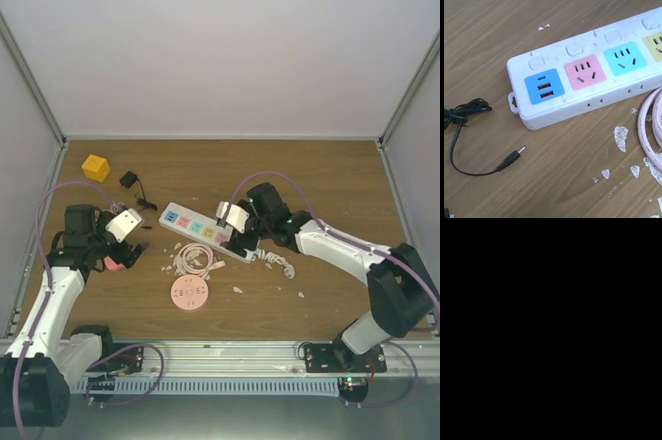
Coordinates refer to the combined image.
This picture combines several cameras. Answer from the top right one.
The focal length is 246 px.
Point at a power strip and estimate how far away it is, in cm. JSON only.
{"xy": [645, 54], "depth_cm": 23.8}
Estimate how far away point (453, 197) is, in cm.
24.2
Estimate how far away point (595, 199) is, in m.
0.223
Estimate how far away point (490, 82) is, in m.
0.289
